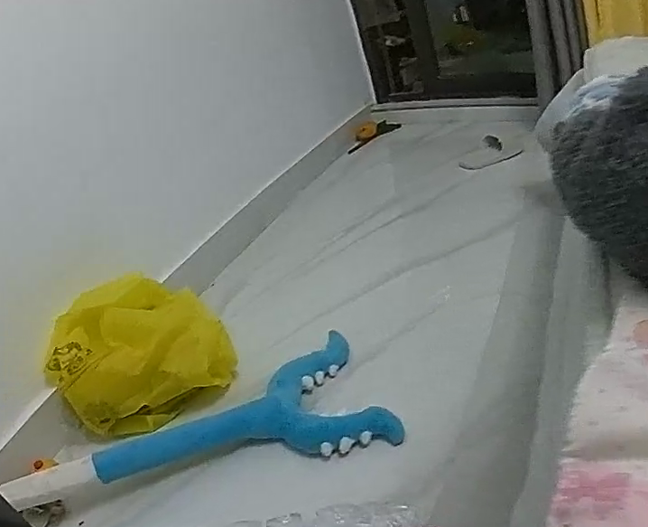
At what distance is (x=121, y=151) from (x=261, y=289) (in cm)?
44.2

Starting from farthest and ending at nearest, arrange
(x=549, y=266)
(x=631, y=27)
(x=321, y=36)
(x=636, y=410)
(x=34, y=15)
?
1. (x=321, y=36)
2. (x=631, y=27)
3. (x=549, y=266)
4. (x=34, y=15)
5. (x=636, y=410)

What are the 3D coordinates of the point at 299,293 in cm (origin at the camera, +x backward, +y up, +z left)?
(-120.6, -6.5, 5.4)

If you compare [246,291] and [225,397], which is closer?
[225,397]

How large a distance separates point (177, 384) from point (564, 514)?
796 mm

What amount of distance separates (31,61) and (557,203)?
3.990 ft

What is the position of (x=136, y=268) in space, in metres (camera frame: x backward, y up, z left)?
(-1.151, -0.002, 0.399)

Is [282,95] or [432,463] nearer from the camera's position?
[432,463]

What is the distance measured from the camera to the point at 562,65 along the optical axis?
1644mm

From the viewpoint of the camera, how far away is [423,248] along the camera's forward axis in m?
1.263

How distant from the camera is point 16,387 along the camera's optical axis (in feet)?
2.848

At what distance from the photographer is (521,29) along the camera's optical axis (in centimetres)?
203.8

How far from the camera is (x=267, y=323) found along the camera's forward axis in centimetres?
113.6

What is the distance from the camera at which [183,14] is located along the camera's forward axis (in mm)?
1281

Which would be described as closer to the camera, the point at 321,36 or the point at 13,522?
the point at 13,522

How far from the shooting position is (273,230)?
1536 mm

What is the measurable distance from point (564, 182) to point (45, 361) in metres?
0.914

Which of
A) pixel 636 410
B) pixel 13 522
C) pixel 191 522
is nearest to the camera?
pixel 13 522

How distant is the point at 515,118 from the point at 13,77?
164.4cm

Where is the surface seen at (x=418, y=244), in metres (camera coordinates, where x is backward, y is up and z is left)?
(-1.289, 0.049, -0.219)

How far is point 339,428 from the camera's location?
777mm

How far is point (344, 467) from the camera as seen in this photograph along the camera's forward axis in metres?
0.750

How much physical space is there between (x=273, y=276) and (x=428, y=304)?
0.402m
